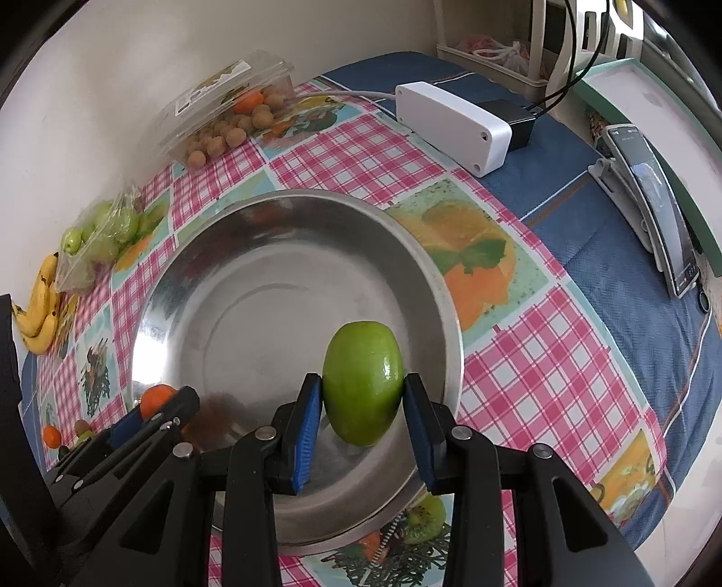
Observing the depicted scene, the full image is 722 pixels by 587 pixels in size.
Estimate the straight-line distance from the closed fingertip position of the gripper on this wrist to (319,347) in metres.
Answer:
0.054

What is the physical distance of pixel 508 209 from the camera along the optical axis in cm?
18.4

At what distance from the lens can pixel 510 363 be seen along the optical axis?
0.488ft

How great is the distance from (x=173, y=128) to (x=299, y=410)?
12.82 inches

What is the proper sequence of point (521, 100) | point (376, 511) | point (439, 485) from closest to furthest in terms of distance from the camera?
point (439, 485) < point (376, 511) < point (521, 100)

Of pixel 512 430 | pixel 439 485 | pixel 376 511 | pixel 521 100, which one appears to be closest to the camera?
pixel 439 485

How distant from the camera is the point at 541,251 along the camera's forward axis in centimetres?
16.8

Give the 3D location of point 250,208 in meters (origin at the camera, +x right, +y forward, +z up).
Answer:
(-0.080, 0.183, 0.075)

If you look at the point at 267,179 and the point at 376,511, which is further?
the point at 267,179

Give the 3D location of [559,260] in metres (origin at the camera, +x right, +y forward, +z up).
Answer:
(0.147, 0.163, 0.036)

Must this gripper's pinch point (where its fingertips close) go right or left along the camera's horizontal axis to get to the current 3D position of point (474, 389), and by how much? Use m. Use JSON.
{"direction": "right", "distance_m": 0.066}

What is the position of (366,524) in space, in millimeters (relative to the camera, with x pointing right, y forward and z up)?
(3, 104, -103)

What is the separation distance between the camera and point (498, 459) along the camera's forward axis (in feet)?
0.225

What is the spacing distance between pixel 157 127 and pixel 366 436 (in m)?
0.486

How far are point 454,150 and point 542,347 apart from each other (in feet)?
0.575

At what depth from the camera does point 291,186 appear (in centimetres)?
23.0

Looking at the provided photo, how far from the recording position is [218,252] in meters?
0.199

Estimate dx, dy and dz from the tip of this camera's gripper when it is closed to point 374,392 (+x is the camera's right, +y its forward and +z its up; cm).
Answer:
(0.5, -2.0, 0.3)

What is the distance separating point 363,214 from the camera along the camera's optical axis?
166mm

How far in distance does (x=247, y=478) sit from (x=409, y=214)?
193 millimetres

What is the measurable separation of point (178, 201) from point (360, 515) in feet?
1.173

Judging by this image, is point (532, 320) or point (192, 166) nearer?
point (532, 320)

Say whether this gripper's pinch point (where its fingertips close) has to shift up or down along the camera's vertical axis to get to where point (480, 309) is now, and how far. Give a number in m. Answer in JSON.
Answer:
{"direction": "up", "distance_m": 0.037}

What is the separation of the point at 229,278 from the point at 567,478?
23.6cm

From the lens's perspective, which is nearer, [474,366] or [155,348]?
[474,366]

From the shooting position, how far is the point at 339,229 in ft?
0.594

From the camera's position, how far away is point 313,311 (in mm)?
183
